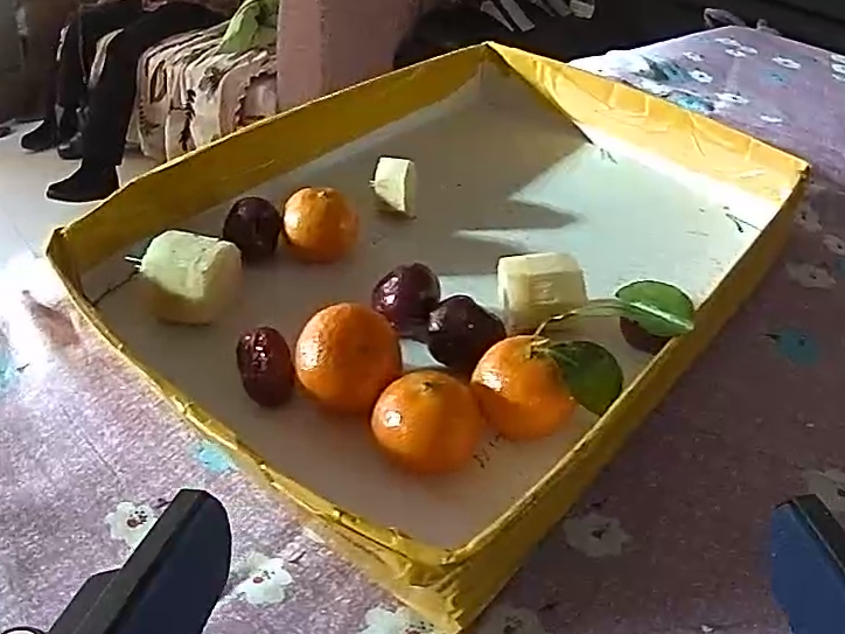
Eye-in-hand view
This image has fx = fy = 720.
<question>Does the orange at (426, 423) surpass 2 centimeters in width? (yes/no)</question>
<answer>Yes.</answer>
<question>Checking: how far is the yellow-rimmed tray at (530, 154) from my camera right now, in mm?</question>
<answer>From the viewpoint of this photo, the yellow-rimmed tray at (530, 154) is 420 millimeters away.</answer>
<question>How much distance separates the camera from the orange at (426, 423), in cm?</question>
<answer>Along the camera's viewing axis, the orange at (426, 423) is 21.8 centimeters out.</answer>
